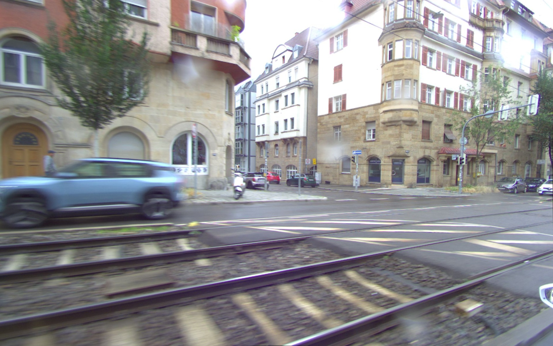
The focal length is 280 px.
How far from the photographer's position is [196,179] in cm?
815

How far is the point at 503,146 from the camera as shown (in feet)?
116

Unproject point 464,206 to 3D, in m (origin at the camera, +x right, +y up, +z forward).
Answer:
(7.72, -1.24, 11.80)

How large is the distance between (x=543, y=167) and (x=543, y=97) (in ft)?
47.7

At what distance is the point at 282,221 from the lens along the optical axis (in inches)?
286

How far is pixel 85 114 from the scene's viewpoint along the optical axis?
390 inches

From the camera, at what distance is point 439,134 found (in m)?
27.9

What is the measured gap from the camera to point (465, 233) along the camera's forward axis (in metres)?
6.74

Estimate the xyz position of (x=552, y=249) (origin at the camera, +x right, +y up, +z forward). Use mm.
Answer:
(5386, -1403, 5581)

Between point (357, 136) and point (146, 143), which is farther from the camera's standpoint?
point (357, 136)

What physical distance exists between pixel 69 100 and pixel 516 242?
1385 centimetres

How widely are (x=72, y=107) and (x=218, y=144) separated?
7.27m

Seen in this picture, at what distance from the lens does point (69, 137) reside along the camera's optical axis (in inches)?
499

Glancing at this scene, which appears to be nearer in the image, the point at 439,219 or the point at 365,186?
the point at 439,219

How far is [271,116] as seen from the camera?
4351 cm

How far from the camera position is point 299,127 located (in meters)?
37.4

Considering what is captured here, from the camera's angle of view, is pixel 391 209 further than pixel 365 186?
No

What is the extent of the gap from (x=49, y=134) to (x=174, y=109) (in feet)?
17.9

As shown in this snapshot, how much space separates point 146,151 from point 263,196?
6612 millimetres

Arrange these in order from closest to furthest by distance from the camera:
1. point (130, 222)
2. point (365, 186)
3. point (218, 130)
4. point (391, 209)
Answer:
point (130, 222) → point (391, 209) → point (218, 130) → point (365, 186)

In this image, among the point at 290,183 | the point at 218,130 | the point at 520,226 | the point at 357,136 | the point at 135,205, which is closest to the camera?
the point at 135,205

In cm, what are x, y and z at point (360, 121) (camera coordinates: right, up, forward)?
(816, 515, 2841)

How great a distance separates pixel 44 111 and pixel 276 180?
85.7 ft
